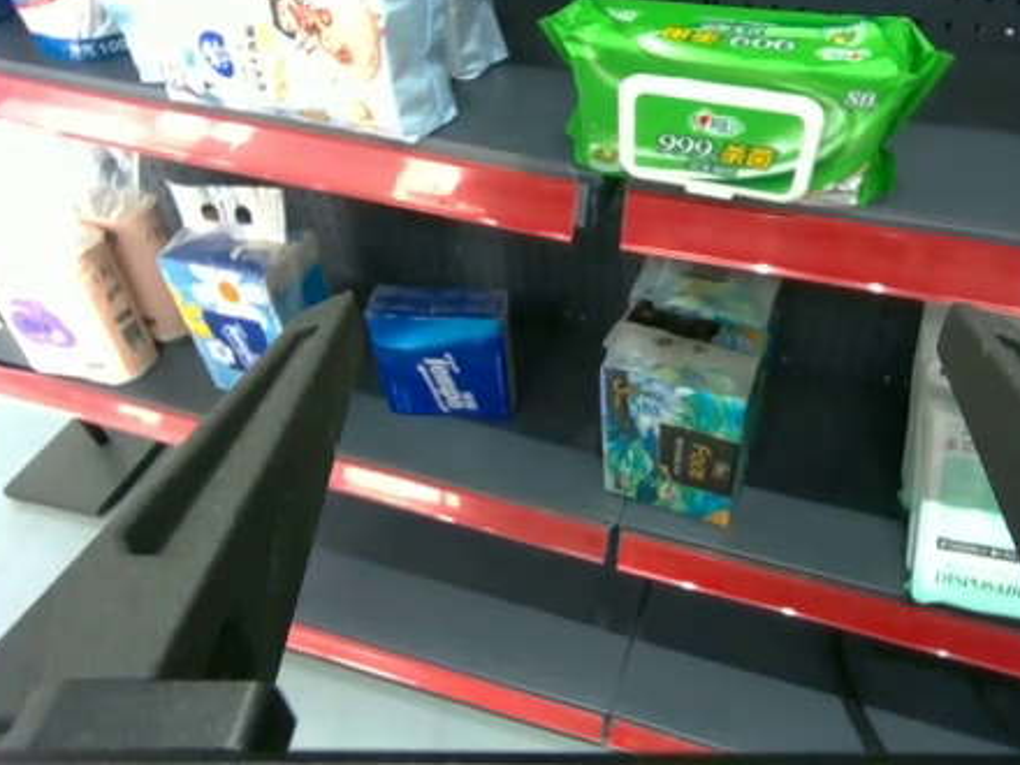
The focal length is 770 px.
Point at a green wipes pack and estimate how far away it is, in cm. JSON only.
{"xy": [747, 103], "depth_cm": 41.8}
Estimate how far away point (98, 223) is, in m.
0.875
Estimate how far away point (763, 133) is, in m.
0.429
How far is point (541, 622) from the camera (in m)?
1.060
